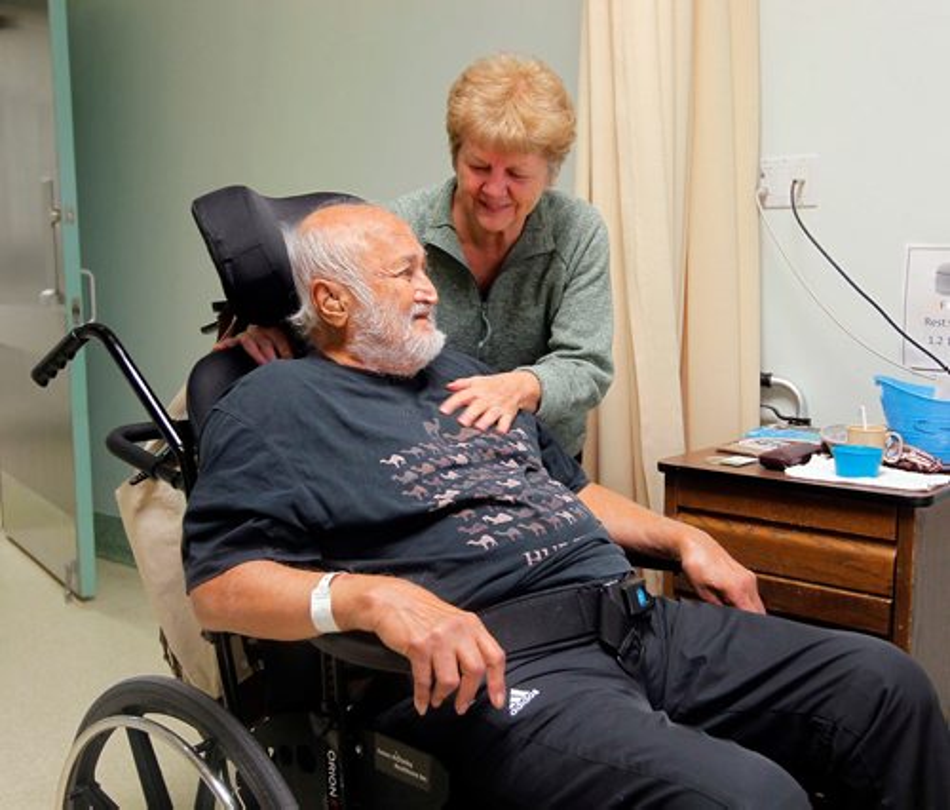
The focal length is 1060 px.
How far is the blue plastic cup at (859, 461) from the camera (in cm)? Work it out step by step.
Endpoints: (832, 458), (882, 460)
True size ~ 8.5 cm
Size in pixels = sqrt((882 - 832)**2 + (460 - 458)**2) = 50 px
Depth = focal length * true size / size in pixels = 1060 * 8.5 / 50 = 180.2 cm
